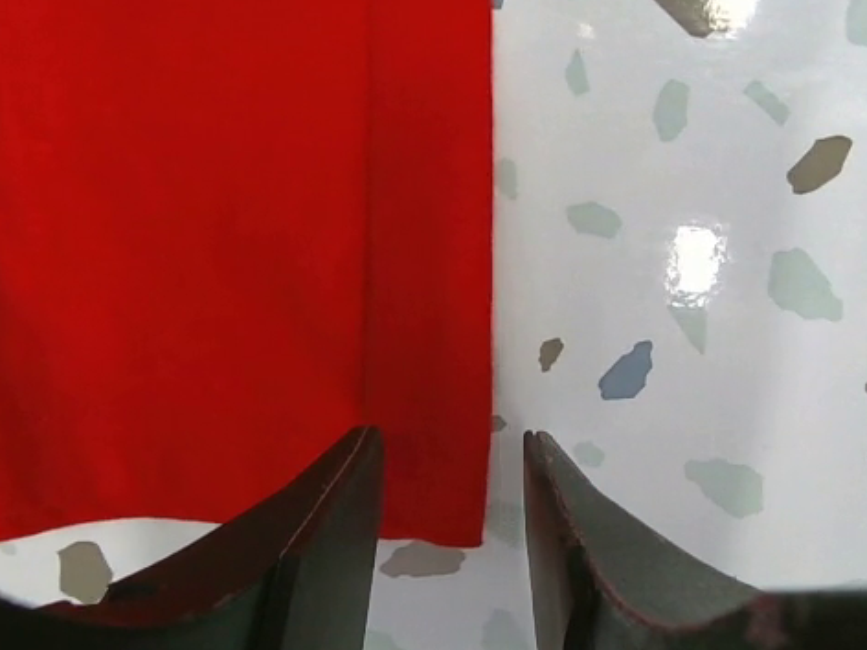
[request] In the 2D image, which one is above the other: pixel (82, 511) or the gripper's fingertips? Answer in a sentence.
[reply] In the 2D image, the gripper's fingertips are above pixel (82, 511).
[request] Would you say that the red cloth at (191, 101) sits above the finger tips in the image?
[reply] Yes.
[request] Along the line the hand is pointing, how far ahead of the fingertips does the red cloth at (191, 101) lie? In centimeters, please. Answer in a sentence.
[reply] The forward offset of the red cloth at (191, 101) from the gripper's fingertips along the tool axis is 4.7 centimeters.
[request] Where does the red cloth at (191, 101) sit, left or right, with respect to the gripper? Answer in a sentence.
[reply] The side of the gripper that the red cloth at (191, 101) is on is the left.
